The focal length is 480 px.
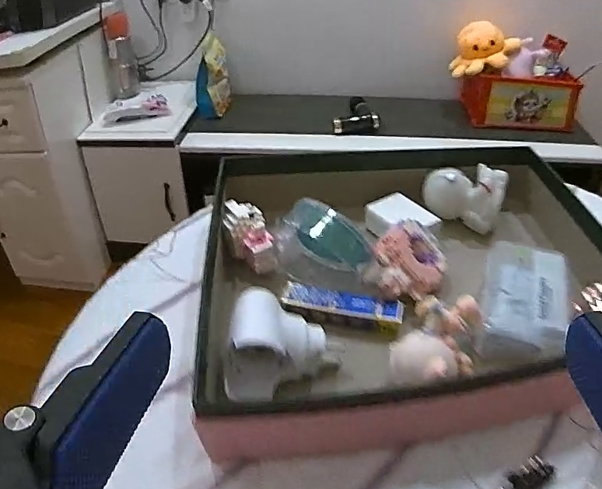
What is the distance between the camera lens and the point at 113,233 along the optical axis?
139.0cm

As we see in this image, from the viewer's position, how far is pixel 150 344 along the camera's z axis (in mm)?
107

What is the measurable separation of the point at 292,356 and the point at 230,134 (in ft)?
3.45

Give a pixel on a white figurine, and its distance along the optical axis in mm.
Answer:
(465, 195), 374 mm

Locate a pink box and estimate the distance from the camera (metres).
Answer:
(375, 416), 0.223 metres

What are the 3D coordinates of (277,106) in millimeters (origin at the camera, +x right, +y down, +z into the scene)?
(-75, -404, 1379)

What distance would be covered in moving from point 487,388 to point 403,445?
0.06m

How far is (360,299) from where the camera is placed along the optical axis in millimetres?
313

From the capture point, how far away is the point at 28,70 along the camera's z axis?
941 millimetres

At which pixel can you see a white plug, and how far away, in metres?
[263,333], 0.247 metres

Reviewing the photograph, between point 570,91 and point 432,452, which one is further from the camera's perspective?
point 570,91

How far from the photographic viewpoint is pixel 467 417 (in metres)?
0.24

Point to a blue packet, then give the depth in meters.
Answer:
[341,302], 0.312 meters

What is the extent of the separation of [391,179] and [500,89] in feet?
3.19

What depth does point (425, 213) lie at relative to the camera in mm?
374

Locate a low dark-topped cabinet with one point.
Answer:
(414, 121)

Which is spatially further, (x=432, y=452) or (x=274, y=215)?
(x=274, y=215)

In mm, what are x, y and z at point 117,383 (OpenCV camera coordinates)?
(-38, 29, 90)

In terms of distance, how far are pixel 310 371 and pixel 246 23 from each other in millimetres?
1294

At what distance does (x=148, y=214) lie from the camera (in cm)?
133.0

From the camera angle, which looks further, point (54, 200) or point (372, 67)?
point (372, 67)

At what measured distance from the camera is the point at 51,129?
3.496ft

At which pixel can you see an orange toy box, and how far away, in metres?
(522, 100), 1.189 metres
